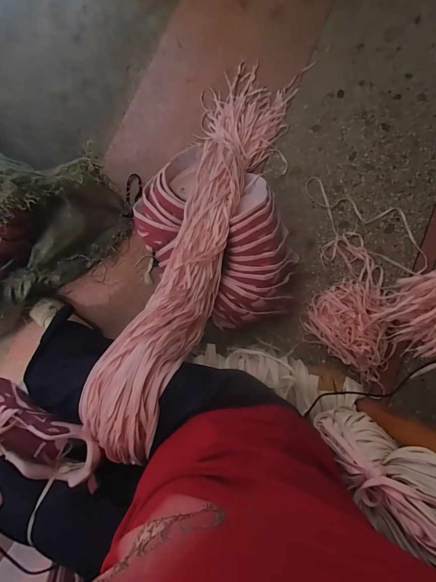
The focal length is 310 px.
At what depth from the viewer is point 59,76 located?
1.251m

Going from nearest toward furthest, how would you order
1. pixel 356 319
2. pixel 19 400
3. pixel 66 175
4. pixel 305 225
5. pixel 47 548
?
pixel 47 548, pixel 19 400, pixel 66 175, pixel 356 319, pixel 305 225

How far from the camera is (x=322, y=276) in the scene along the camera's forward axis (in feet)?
3.120

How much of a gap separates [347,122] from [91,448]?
119.5 centimetres

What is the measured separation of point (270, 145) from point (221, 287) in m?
0.563

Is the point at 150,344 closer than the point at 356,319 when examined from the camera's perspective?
Yes

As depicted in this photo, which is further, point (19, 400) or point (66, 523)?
point (19, 400)

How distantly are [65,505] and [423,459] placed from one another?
50.7cm

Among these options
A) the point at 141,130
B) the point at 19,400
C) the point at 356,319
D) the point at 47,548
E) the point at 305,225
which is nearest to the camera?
the point at 47,548

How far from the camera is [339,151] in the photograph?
3.420 feet

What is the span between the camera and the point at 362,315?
868mm

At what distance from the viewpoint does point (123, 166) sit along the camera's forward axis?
41.33 inches

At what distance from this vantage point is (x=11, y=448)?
1.699 ft

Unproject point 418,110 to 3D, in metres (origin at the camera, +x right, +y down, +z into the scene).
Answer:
(0.686, -0.616, 1.076)

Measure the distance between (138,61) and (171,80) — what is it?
175mm

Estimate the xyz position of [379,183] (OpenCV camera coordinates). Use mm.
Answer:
(520, -347, 1010)

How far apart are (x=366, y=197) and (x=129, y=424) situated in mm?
946

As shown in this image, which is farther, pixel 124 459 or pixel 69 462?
pixel 69 462

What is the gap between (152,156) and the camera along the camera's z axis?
1069mm

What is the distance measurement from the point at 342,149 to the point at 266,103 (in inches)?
12.04

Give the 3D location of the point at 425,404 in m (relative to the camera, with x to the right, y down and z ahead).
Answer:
(0.593, 0.325, 0.900)

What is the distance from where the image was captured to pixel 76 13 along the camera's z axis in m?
1.345

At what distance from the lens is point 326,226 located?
0.975 m
